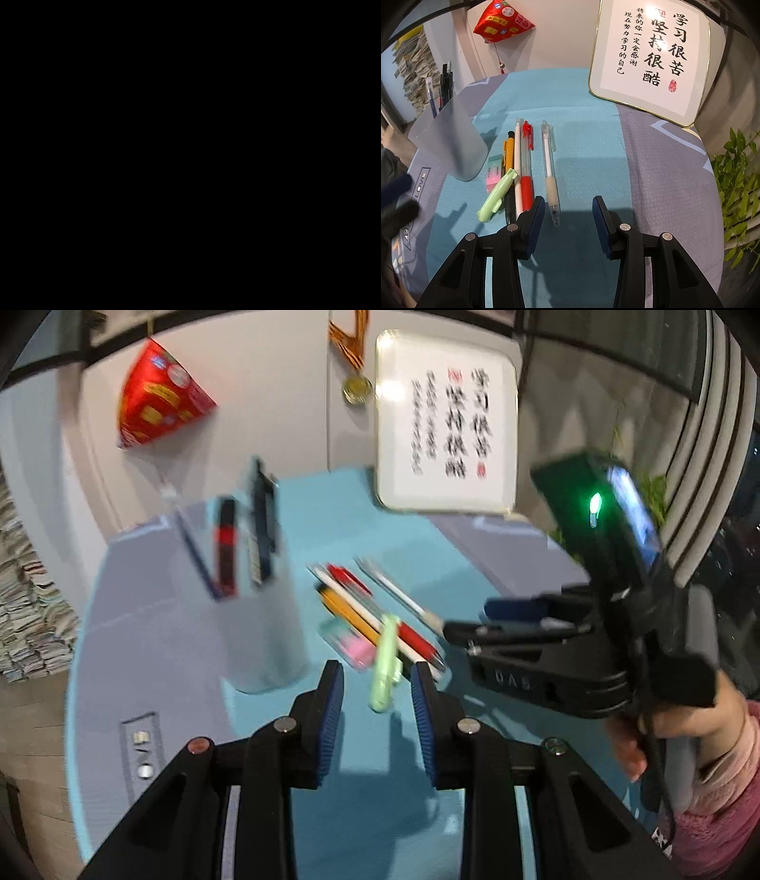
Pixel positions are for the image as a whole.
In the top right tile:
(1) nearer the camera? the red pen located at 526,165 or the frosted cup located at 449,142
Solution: The frosted cup
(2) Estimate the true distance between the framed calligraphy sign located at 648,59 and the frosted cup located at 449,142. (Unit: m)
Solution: ~0.283 m
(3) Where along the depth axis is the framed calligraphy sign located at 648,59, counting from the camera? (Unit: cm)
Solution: ~15.7 cm
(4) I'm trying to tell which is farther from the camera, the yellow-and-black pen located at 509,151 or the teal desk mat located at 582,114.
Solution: The teal desk mat
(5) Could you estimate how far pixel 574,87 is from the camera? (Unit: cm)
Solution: ~25.0 cm
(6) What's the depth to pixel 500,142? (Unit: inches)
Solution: ~7.5 in
